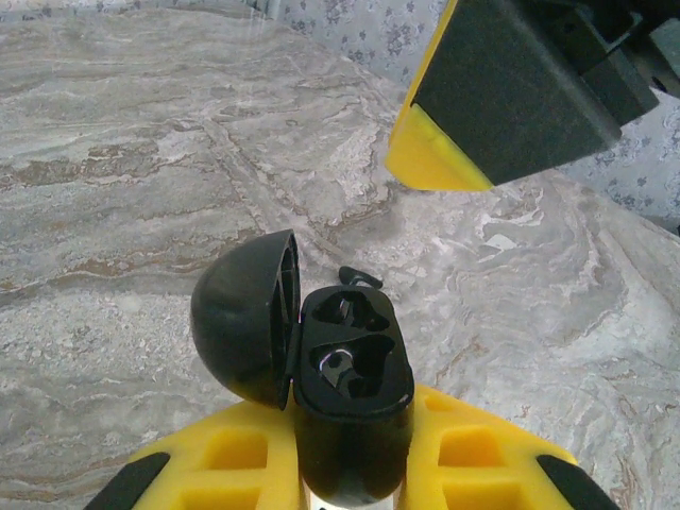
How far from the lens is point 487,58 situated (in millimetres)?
100

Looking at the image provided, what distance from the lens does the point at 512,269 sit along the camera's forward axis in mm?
361

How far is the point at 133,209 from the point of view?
0.906 ft

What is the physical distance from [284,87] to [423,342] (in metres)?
0.333

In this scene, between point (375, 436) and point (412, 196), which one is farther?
point (412, 196)

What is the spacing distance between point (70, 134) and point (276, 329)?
32.2 cm

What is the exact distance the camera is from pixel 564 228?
44.1cm

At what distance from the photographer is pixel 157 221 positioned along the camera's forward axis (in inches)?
10.87

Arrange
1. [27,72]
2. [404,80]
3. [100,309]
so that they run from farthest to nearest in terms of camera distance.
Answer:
1. [404,80]
2. [27,72]
3. [100,309]

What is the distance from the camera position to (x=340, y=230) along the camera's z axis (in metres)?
0.327

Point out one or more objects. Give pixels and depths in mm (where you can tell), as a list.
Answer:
- black charging case (351, 367): 75 mm
- black earbud (361, 278)

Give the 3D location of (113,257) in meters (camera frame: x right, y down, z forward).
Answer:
(-0.133, 0.001, 0.246)

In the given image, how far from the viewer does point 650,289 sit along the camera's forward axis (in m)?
0.408

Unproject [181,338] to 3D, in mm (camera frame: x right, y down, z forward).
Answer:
(-85, 45, 224)

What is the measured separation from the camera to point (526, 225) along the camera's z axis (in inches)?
16.51

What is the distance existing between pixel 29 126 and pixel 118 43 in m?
0.175

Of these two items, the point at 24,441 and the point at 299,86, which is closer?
the point at 24,441

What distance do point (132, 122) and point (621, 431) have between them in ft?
1.399
